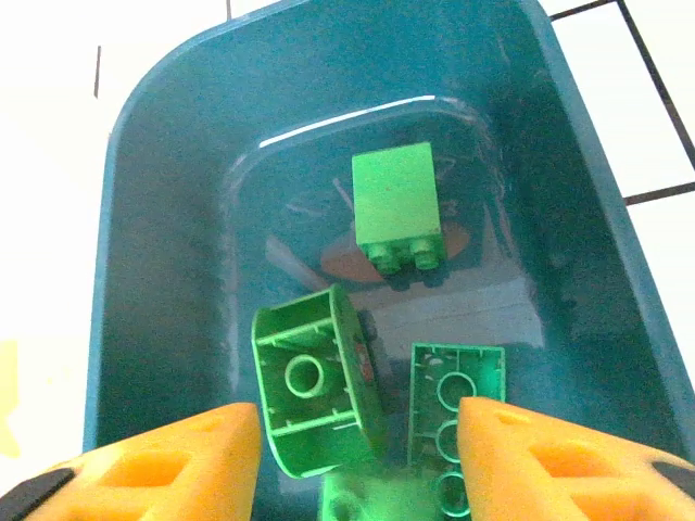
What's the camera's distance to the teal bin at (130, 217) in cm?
16.5
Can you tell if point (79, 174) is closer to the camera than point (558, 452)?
no
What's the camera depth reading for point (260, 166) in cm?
21.9
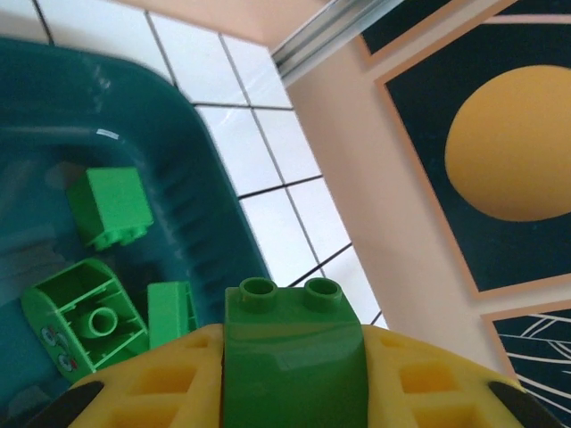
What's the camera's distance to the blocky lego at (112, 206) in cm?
20.4
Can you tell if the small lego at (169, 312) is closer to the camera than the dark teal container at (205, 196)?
yes
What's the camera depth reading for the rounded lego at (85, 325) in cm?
16.6
